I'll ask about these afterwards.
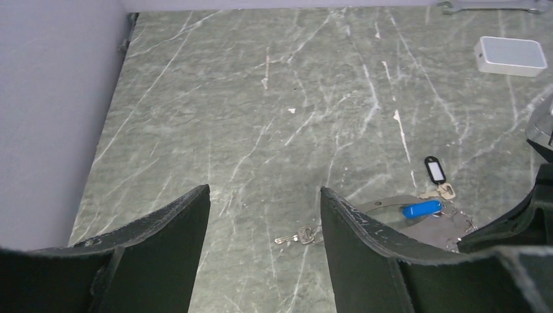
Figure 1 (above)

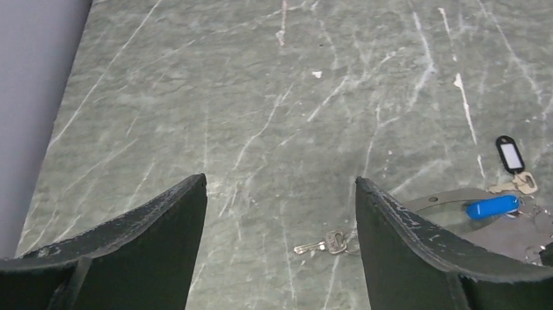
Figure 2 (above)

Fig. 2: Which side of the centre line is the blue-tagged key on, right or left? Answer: Right
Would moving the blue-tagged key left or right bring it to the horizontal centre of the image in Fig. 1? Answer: Left
